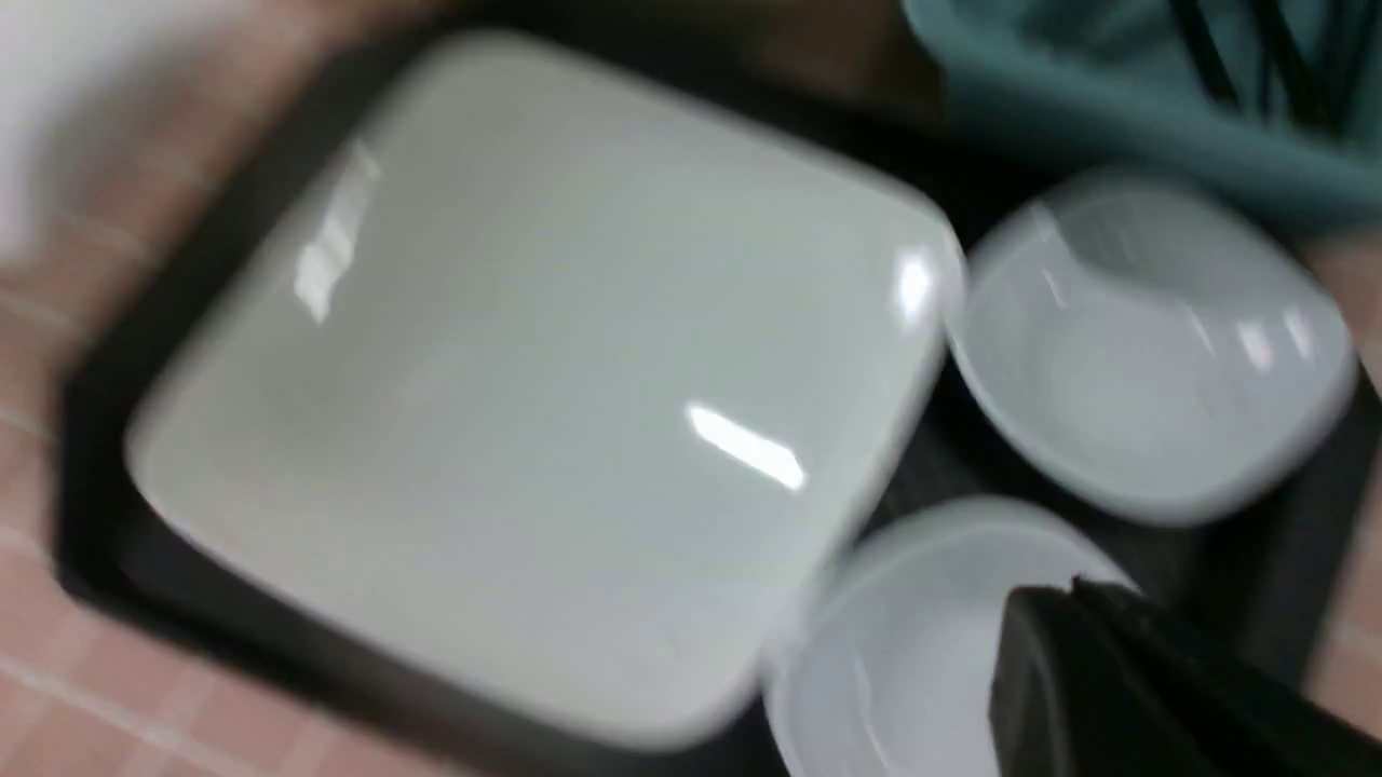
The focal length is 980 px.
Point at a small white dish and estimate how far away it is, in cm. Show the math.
Pixel: (1153, 346)
Opposite edges: (1015, 214), (1278, 478)
Apparent size = sqrt((1278 - 1015)**2 + (478 - 214)**2) = 373 px
True size ~ 13.7 cm
Distance = focal length * true size / apparent size = 980 * 13.7 / 373 = 36.0 cm
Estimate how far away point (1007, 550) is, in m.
0.34
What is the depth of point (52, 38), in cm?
33.7
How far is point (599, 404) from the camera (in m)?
0.37
